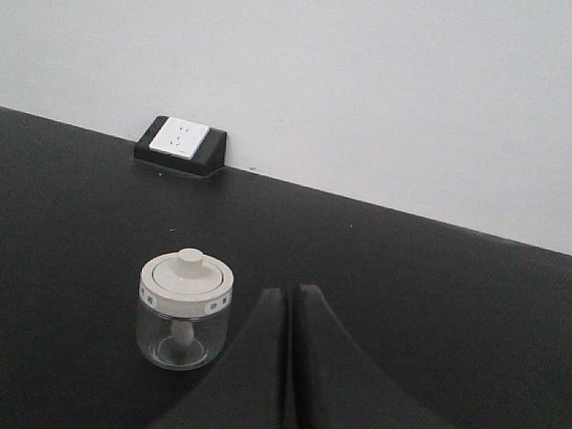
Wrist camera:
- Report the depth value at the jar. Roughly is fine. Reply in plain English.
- The camera's distance to the jar comes out to 16 inches.
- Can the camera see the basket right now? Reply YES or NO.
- NO
